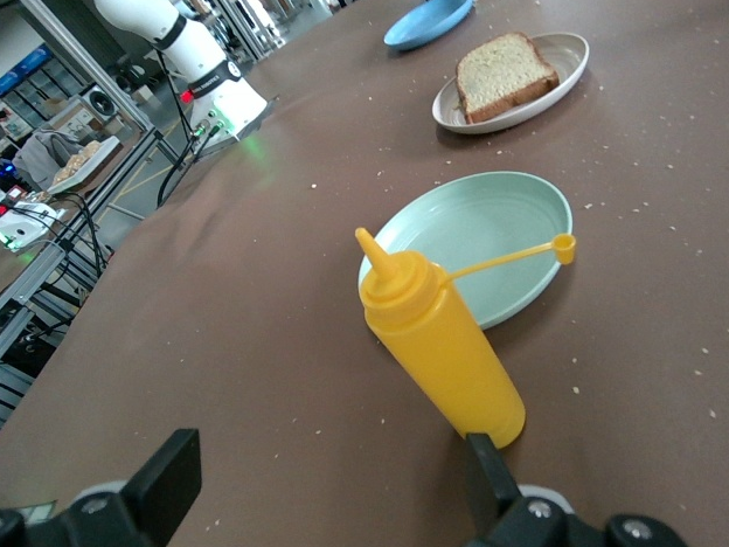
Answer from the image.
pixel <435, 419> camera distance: 33 centimeters
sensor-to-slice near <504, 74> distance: 57 centimeters
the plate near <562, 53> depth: 57 centimeters
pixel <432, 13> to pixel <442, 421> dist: 93 centimeters
